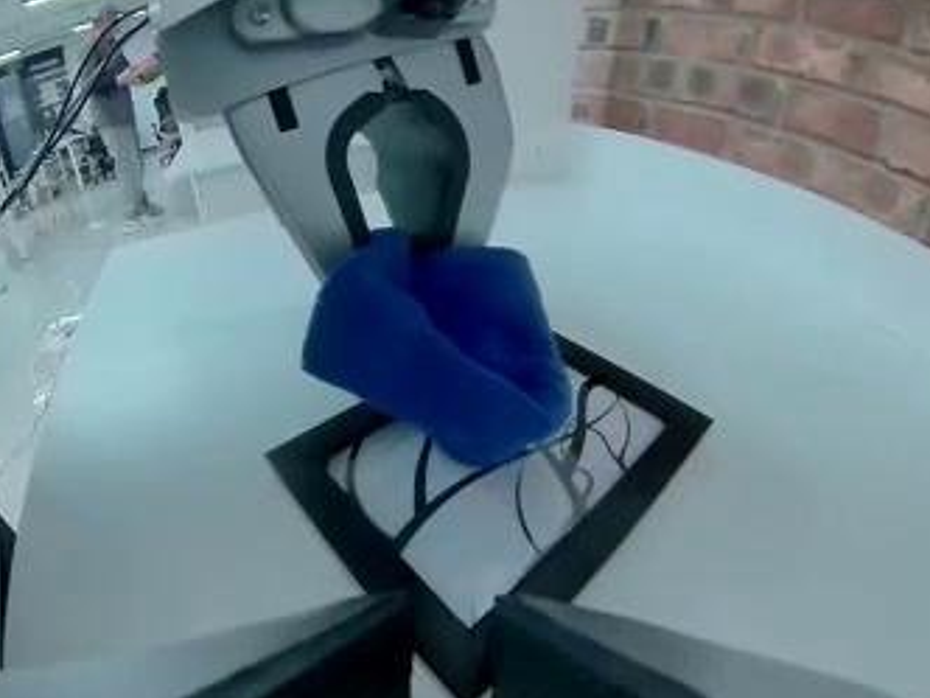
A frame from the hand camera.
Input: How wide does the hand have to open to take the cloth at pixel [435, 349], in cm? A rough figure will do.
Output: 9 centimetres
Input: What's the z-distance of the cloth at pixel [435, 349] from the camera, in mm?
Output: 117 millimetres
